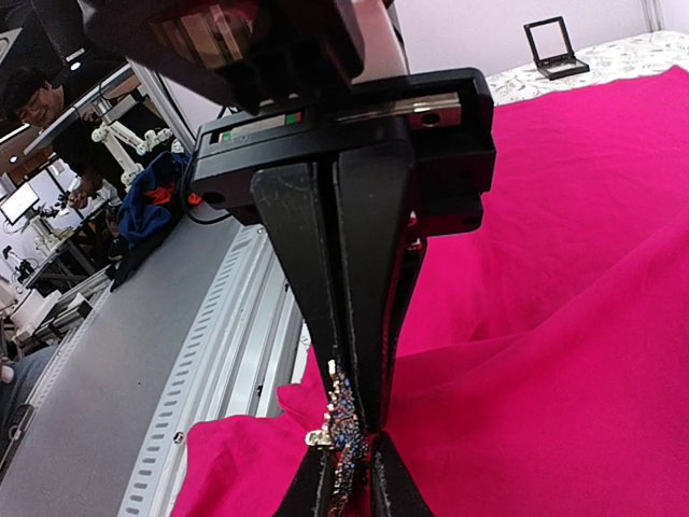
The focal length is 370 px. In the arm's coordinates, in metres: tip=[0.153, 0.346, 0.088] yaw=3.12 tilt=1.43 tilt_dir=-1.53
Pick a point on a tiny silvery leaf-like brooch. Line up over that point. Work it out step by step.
Tiny silvery leaf-like brooch: pixel (340, 435)
Spot straight below the gripper: (351, 444)
Offset right in the picture: about 0.003 m
Offset up in the picture: about -0.005 m, ignoring height (the point only appears above the landing spot because of the viewpoint)
Picture right, in the arm's axes = (cos(yaw), sin(yaw)) = (cos(3.12), sin(3.12)) = (-1.000, 0.022)
Picture up, in the arm's axes = (-sin(yaw), cos(yaw)) = (-0.022, -1.000)
Move = offset right * picture right + offset up * picture up = 0.003 * (-1.000, 0.022) + (-0.005) * (-0.022, -1.000) = (-0.003, 0.005) m
Goal = tip + move = (0.153, 0.346) + (-0.003, 0.005) = (0.150, 0.351) m
Length of the move = sqrt((-0.003)^2 + 0.005^2) = 0.006 m
Lined up before moving (within 0.02 m)? 0.006 < 0.02, so yes
